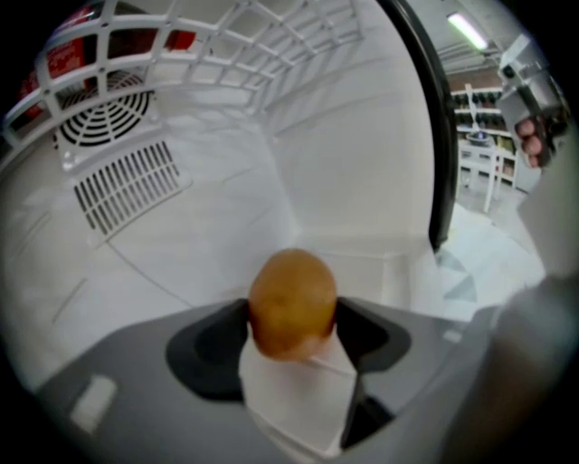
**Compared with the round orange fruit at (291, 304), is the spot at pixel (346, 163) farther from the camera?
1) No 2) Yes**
2) Yes

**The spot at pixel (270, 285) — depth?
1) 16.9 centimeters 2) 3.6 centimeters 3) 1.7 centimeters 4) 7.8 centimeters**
4) 7.8 centimeters

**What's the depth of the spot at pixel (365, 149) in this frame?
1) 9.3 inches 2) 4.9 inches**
2) 4.9 inches

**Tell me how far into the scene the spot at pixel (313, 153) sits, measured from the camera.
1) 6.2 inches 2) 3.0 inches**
1) 6.2 inches

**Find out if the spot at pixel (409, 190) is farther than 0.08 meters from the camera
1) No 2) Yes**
2) Yes

